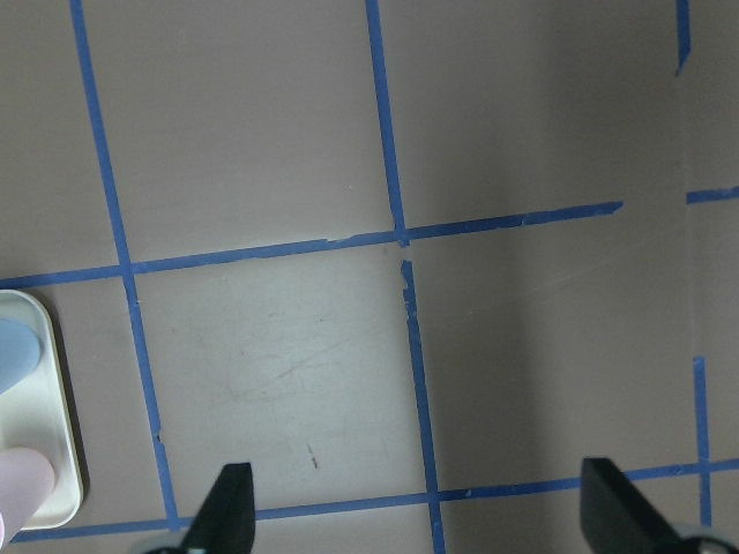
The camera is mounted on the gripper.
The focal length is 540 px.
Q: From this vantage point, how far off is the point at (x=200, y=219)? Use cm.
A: From the viewpoint of this photo, the point at (x=200, y=219) is 45.6 cm away.
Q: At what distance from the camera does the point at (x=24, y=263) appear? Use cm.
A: The camera depth at the point at (x=24, y=263) is 46.5 cm.
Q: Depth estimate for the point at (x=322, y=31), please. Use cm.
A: Measured from the camera, the point at (x=322, y=31) is 43.3 cm away.
